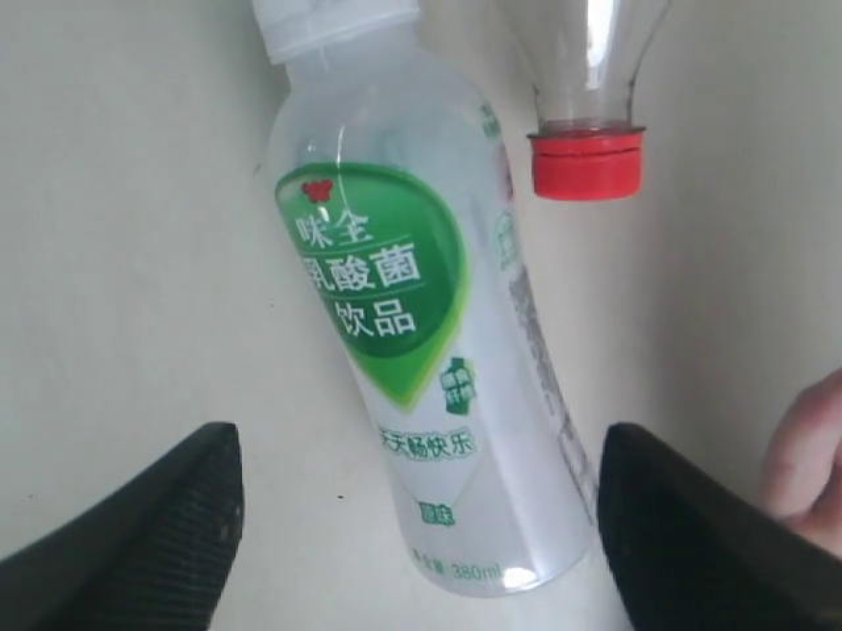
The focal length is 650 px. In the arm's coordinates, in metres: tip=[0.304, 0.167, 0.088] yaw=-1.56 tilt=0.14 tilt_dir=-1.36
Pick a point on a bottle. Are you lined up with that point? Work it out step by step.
Bottle: pixel (387, 163)
Spot straight below the gripper: (389, 355)
Error right in the picture ≈ -0.001 m
Error up in the picture ≈ 0.049 m
Picture right, in the arm's axes = (cos(yaw), sin(yaw)) = (cos(-1.56), sin(-1.56)) = (0.011, -1.000)
Picture up, in the arm's axes = (-sin(yaw), cos(yaw)) = (1.000, 0.011)
Move = error right * picture right + error up * picture up = -0.001 * (0.011, -1.000) + 0.049 * (1.000, 0.011) = (0.049, 0.002) m
Target = tip + move = (0.304, 0.167) + (0.049, 0.002) = (0.353, 0.169) m
Distance to move = sqrt(0.049^2 + 0.002^2) = 0.049 m
Lined up (within 0.02 m)? 0.049 >= 0.02, so no
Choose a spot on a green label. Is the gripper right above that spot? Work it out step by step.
Green label: pixel (375, 235)
Spot straight below the gripper: (389, 355)
Error right in the picture ≈ -0.004 m
Error up in the picture ≈ 0.032 m
Picture right, in the arm's axes = (cos(yaw), sin(yaw)) = (cos(-1.56), sin(-1.56)) = (0.011, -1.000)
Picture up, in the arm's axes = (-sin(yaw), cos(yaw)) = (1.000, 0.011)
Move = error right * picture right + error up * picture up = -0.004 * (0.011, -1.000) + 0.032 * (1.000, 0.011) = (0.032, 0.004) m
Target = tip + move = (0.304, 0.167) + (0.032, 0.004) = (0.336, 0.171) m
Distance to move = sqrt(0.032^2 + 0.004^2) = 0.032 m
Lined up (within 0.02 m)? 0.032 >= 0.02, so no
